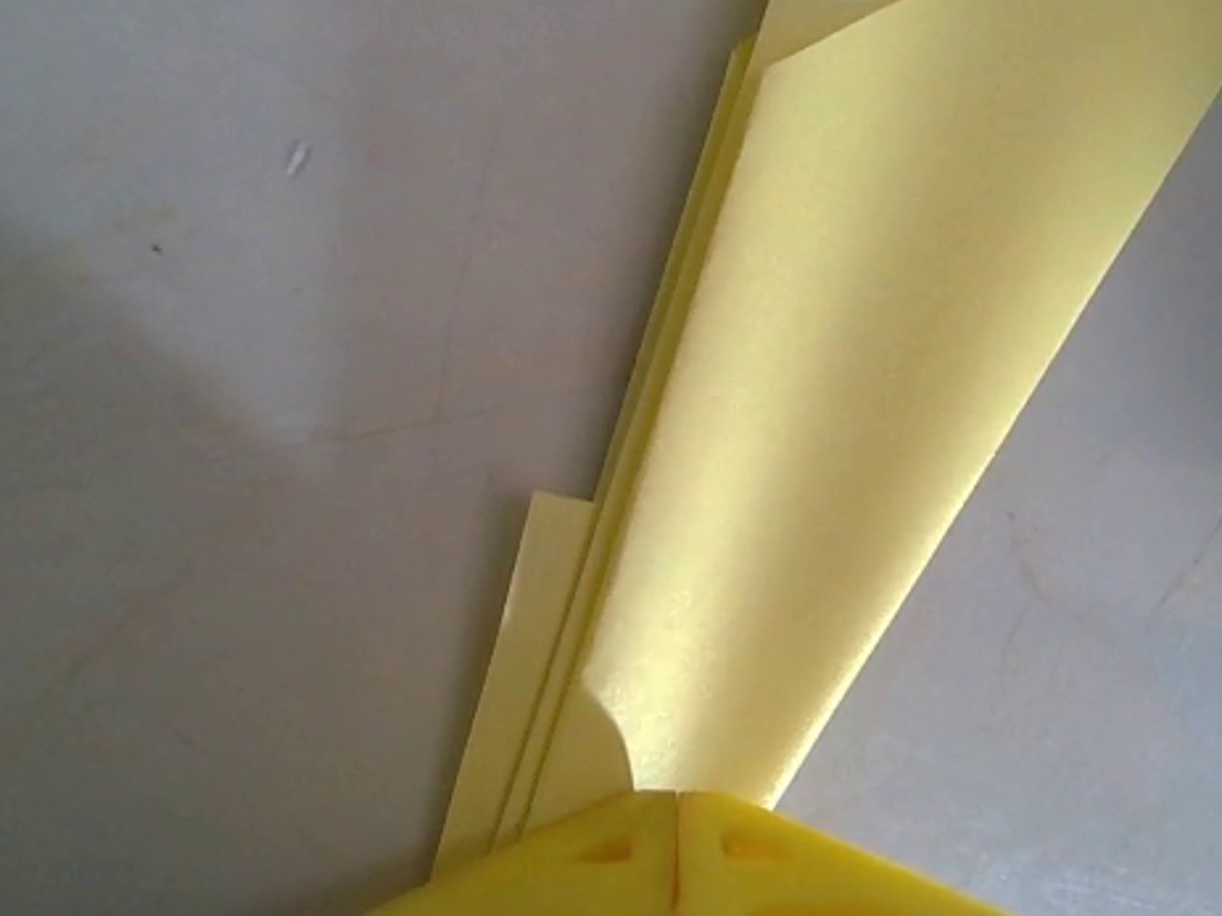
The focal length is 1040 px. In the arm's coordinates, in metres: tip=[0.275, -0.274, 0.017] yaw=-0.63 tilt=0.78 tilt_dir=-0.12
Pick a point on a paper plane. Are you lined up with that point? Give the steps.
Paper plane: at (869, 415)
Where the gripper would land if lowered vertically: (649, 835)
Offset right in the image ~ 0.029 m
Offset up in the image ~ 0.038 m
Image right, in the arm's axes = (cos(yaw), sin(yaw)) = (cos(-0.63), sin(-0.63)) = (0.808, -0.589)
Image up, in the arm's axes = (-sin(yaw), cos(yaw)) = (0.589, 0.808)
Move = offset right * image right + offset up * image up = 0.029 * (0.808, -0.589) + 0.038 * (0.589, 0.808) = (0.046, 0.014) m
Target = tip + move = (0.275, -0.274) + (0.046, 0.014) = (0.321, -0.260) m
Distance to move = sqrt(0.046**2 + 0.014**2) = 0.048 m
Lined up (within 0.02 m)? 0.048 >= 0.02, so no
